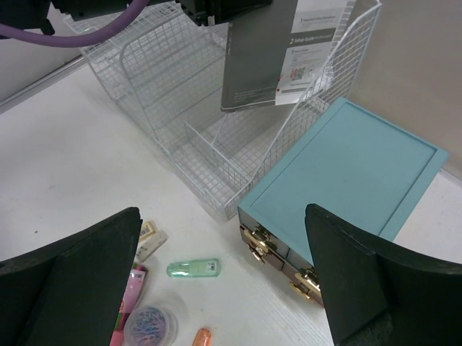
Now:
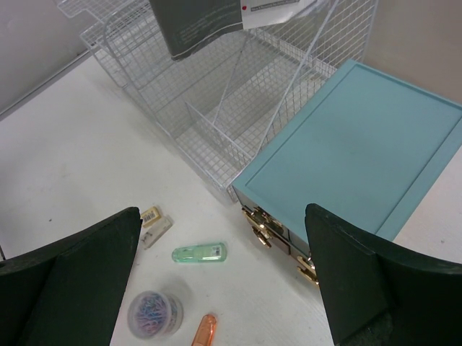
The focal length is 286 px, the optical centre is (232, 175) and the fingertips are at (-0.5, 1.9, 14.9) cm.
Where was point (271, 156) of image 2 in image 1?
[272, 181]
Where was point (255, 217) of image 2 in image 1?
[257, 236]
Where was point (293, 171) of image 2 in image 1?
[293, 195]
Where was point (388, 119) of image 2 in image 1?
[374, 152]
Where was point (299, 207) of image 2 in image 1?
[297, 227]
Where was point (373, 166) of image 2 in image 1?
[362, 192]
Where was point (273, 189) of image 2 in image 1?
[275, 211]
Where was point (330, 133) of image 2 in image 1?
[325, 163]
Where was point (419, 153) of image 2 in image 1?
[401, 183]
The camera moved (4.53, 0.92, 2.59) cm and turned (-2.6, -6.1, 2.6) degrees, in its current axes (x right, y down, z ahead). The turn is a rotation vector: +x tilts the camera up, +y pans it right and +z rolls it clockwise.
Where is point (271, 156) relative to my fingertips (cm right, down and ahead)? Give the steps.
Same point in image 1: (272, 181)
Lens distortion: small
Corrected for the turn = (272, 181) rotated by (2.6, 6.1, -2.6) degrees = (304, 165)
Parallax in x = 304 − 271 = 33 px
Pixels from centre = 304 − 232 = 72 px
Depth = (focal length × move right − pixels from centre × move ahead) ÷ parallax = (286 × 4.53 − 72 × 2.59) ÷ 33 = (1295.58 − 186.48) ÷ 33 = 1109.1 ÷ 33 = 33.6 cm
Right of the camera = (x − centre x) × depth ÷ focal length = (271 − 232) × 33.6 ÷ 286 = 4.6 cm
Down from the camera = (y − centre y) × depth ÷ focal length = (156 − 175) × 33.6 ÷ 286 = -2.2 cm
From the fingertips = (right, down, depth) − fingertips = (4.6, -2.2, 33.6) − (-0.5, 1.9, 14.9) = (5.1, -4.1, 18.7) cm
Between the fingers? no
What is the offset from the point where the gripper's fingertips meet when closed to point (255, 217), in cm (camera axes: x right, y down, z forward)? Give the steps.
Same point in image 1: (257, 236)
Lens distortion: small
Corrected for the turn = (257, 236) rotated by (2.6, 6.1, -2.6) degrees = (290, 221)
Parallax in x = 290 − 255 = 35 px
Pixels from centre = 290 − 232 = 58 px
Depth = (focal length × move right − pixels from centre × move ahead) ÷ parallax = (286 × 4.53 − 58 × 2.59) ÷ 35 = (1295.58 − 150.22) ÷ 35 = 1145.36 ÷ 35 = 32.7 cm
Right of the camera = (x − centre x) × depth ÷ focal length = (255 − 232) × 32.7 ÷ 286 = 2.6 cm
Down from the camera = (y − centre y) × depth ÷ focal length = (217 − 175) × 32.7 ÷ 286 = 4.8 cm
From the fingertips = (right, down, depth) − fingertips = (2.6, 4.8, 32.7) − (-0.5, 1.9, 14.9) = (3.1, 2.9, 17.8) cm
Between the fingers? no
